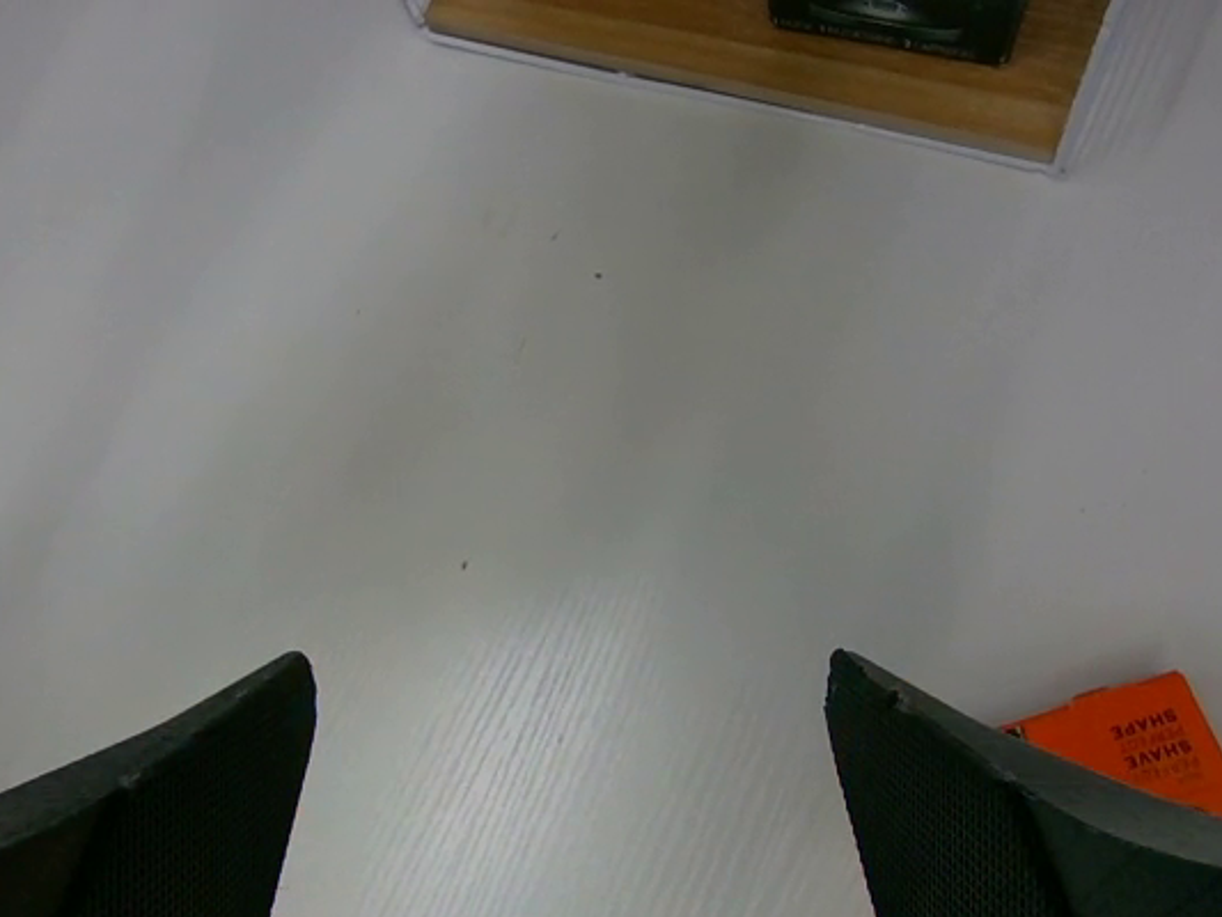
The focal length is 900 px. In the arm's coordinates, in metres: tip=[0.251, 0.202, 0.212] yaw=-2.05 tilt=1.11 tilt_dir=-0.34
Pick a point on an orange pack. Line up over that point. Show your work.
Orange pack: pixel (1142, 734)
Where the gripper would land: (714, 724)
Error right in the picture ≈ 0.137 m
Error up in the picture ≈ -0.008 m
Picture right, in the arm's axes = (cos(yaw), sin(yaw)) = (cos(-2.05), sin(-2.05)) = (-0.461, -0.887)
Picture up, in the arm's axes = (-sin(yaw), cos(yaw)) = (0.887, -0.461)
Move = error right × picture right + error up × picture up = 0.137 × (-0.461, -0.887) + (-0.008) × (0.887, -0.461) = (-0.070, -0.118) m
New position = tip + move = (0.251, 0.202) + (-0.070, -0.118) = (0.181, 0.084) m
Length of the move = √((-0.070)² + (-0.118)²) = 0.137 m
Lined up before moving (within 0.02 m)? 0.137 ≥ 0.02, so no
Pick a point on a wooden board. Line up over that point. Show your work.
Wooden board: pixel (700, 44)
Where the gripper would land: (714, 724)
Error right in the picture ≈ 0.010 m
Error up in the picture ≈ 0.285 m
Picture right, in the arm's axes = (cos(yaw), sin(yaw)) = (cos(-2.05), sin(-2.05)) = (-0.461, -0.887)
Picture up, in the arm's axes = (-sin(yaw), cos(yaw)) = (0.887, -0.461)
Move = error right × picture right + error up × picture up = 0.010 × (-0.461, -0.887) + 0.285 × (0.887, -0.461) = (0.248, -0.140) m
New position = tip + move = (0.251, 0.202) + (0.248, -0.140) = (0.499, 0.062) m
Length of the move = √(0.248² + (-0.140)²) = 0.285 m
Lined up before moving (within 0.02 m)? 0.285 ≥ 0.02, so no
